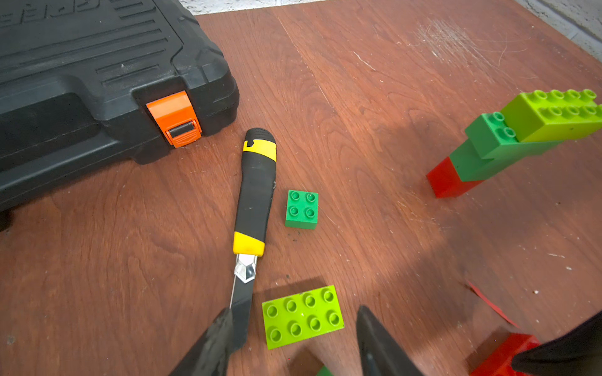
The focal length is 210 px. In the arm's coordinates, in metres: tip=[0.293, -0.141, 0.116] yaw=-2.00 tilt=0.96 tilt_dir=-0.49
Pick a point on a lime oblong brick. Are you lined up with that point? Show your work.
Lime oblong brick: pixel (302, 316)
Where the gripper would land if lowered vertically: (288, 313)
Gap right in the image ≈ 0.011 m
Gap up in the image ≈ -0.003 m
Image right, in the arm's axes = (cos(yaw), sin(yaw)) = (cos(-2.00), sin(-2.00)) = (-0.416, -0.909)
Image up, in the arm's axes = (-sin(yaw), cos(yaw)) = (0.909, -0.416)
Move = gap right * image right + gap up * image up = 0.011 * (-0.416, -0.909) + (-0.003) * (0.909, -0.416) = (-0.007, -0.009) m
Target = tip + move = (0.293, -0.141) + (-0.007, -0.009) = (0.286, -0.150) m
Distance to move = sqrt((-0.007)^2 + (-0.009)^2) = 0.011 m
Lined up (within 0.02 m)? 0.011 < 0.02, so yes
